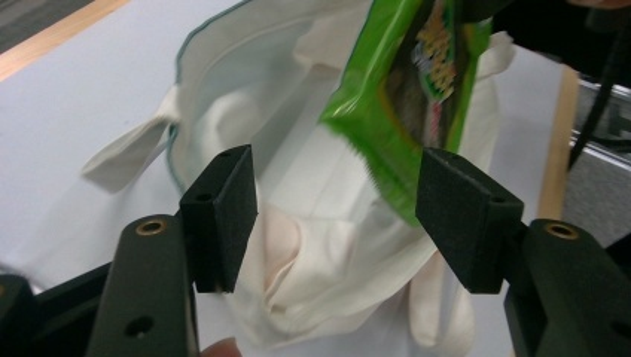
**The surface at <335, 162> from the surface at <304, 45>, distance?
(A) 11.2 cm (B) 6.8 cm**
(A) 11.2 cm

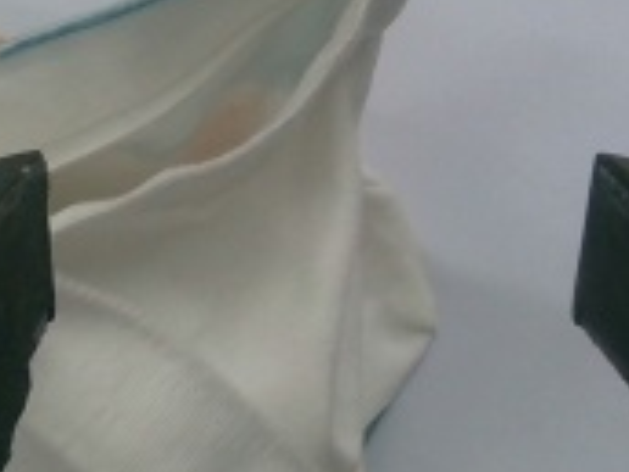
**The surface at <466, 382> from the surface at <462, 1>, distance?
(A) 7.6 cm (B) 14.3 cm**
(B) 14.3 cm

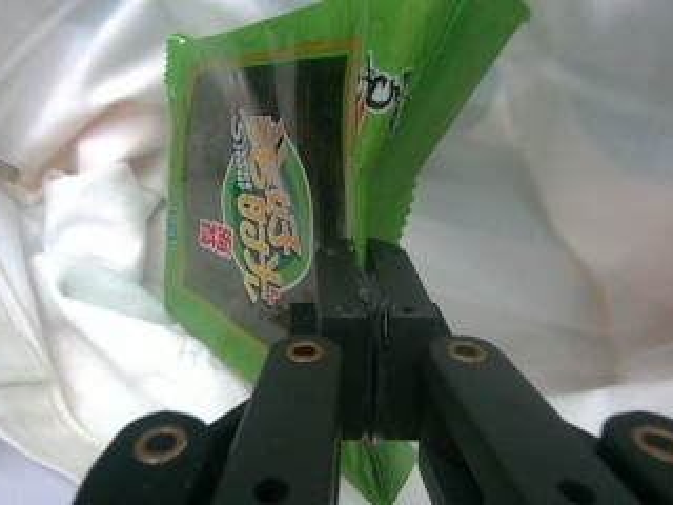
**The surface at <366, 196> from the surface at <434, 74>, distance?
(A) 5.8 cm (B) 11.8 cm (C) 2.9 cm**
(C) 2.9 cm

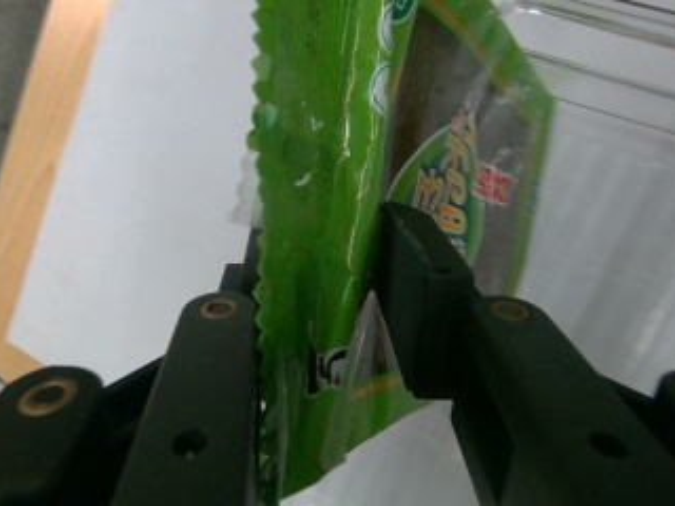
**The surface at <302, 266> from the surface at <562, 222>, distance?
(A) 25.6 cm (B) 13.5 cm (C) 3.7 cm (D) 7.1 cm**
(B) 13.5 cm

